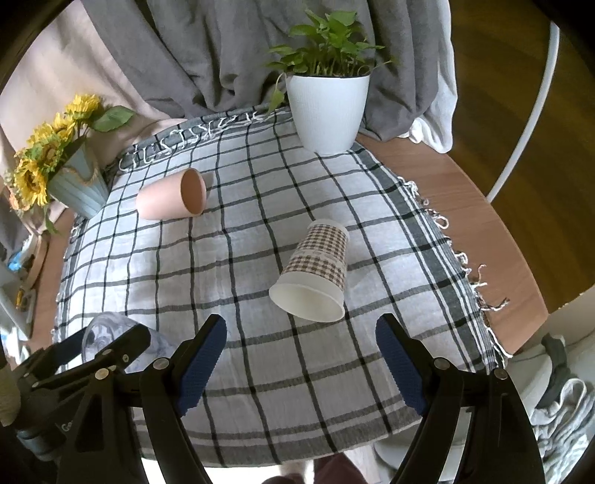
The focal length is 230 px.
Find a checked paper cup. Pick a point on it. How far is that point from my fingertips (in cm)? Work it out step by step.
Where the fingertips would meet: pixel (302, 319), depth ≈ 12.9 cm
Checked paper cup: pixel (314, 276), depth ≈ 19.6 cm
Forward = object depth - fingertip depth = 19.6 - 12.9 = 6.7 cm
Right of the fingertips ≈ 1.1 cm
Down from the fingertips ≈ -1.9 cm
Straight-line distance = sqrt(forward^2 + right^2 + down^2) = sqrt(6.7^2 + 1.1^2 + (-1.9)^2) = 7.1 cm
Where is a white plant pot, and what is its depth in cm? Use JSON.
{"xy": [327, 108], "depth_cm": 29.7}
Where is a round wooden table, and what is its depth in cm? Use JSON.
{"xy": [465, 209], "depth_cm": 31.8}
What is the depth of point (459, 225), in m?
0.300
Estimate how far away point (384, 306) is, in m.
0.243
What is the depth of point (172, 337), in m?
0.235
